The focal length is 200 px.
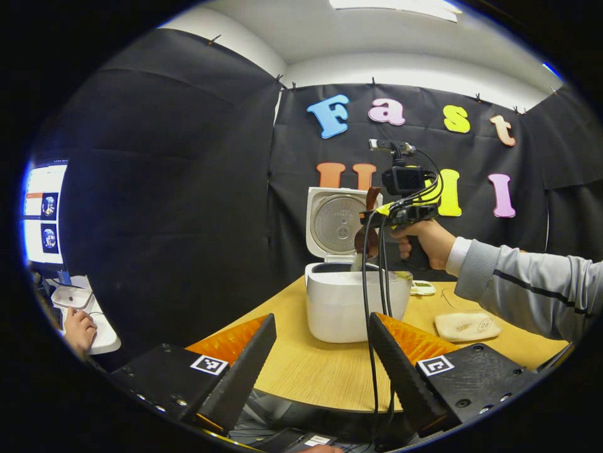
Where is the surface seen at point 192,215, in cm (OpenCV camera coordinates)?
(-46.3, -5.3, 75.8)

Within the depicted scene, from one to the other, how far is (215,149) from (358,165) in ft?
2.40

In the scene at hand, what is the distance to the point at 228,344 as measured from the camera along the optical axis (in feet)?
0.31

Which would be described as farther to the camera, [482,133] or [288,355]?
[482,133]

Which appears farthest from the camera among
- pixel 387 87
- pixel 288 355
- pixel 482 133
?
pixel 387 87

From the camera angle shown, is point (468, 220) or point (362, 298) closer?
point (362, 298)

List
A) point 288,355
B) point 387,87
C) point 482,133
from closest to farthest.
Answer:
point 288,355 → point 482,133 → point 387,87

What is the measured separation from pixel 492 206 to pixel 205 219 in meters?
1.43

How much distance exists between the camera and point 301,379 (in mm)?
253

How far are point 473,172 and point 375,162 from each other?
0.57 meters

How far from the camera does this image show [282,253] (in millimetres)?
1103

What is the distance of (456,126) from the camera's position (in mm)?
765

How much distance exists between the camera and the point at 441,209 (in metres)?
0.83

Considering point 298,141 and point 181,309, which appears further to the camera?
point 298,141

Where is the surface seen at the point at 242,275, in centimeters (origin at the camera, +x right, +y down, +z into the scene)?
(-31.0, 28.2, 97.1)

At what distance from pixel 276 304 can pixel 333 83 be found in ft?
4.74

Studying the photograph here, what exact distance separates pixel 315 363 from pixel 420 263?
0.994 ft

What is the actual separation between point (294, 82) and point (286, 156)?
0.72 metres

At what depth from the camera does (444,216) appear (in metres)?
0.82

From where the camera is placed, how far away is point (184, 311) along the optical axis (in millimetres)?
699

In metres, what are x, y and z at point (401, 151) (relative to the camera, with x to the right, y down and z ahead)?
(0.234, -0.207, 0.408)

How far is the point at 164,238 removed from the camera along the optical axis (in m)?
0.66

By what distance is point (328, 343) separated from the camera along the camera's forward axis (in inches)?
14.70
